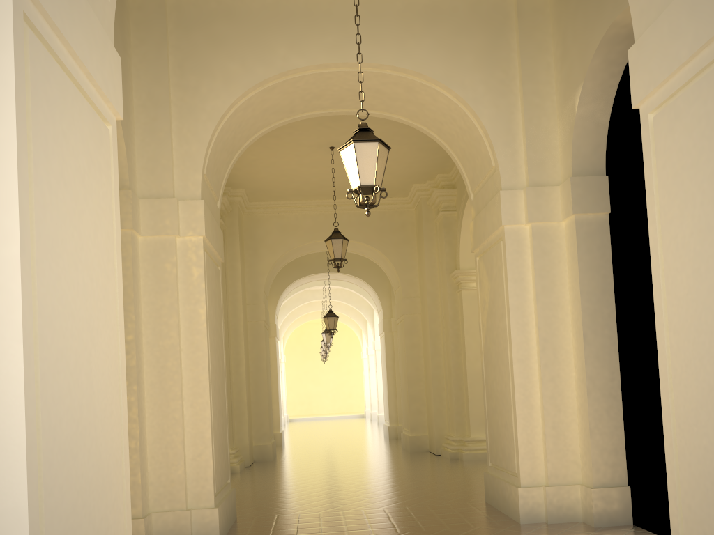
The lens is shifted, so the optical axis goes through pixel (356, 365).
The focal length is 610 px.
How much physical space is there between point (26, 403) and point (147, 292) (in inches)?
181

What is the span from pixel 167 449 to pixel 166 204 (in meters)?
2.80

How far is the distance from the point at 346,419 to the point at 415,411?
19.7 metres

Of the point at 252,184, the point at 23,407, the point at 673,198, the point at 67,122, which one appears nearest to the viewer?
the point at 23,407

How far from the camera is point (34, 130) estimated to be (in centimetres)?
281

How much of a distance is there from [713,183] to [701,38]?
0.85 m

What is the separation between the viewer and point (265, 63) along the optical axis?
7.29 m

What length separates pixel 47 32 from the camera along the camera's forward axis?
300 centimetres

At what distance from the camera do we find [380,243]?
15.9 metres

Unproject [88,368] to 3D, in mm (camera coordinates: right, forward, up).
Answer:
(-1462, 3321, -18)

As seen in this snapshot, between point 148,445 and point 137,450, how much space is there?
30 cm

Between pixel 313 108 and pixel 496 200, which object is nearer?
pixel 496 200

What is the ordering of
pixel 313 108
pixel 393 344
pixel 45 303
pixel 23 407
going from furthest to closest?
pixel 393 344, pixel 313 108, pixel 45 303, pixel 23 407

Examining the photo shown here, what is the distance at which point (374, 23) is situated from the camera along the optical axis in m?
7.39

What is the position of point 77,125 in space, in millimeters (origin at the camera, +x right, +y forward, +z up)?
(-1532, 3349, 1313)

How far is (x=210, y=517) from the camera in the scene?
274 inches

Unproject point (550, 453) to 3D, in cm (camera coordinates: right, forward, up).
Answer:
(228, 720, -104)

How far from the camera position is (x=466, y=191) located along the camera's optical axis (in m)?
13.0

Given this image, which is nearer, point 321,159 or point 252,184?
point 321,159

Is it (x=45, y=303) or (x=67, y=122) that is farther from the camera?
(x=67, y=122)

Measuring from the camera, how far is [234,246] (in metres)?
14.7

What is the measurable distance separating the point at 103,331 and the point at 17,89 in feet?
4.51

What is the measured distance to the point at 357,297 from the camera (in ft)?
96.7
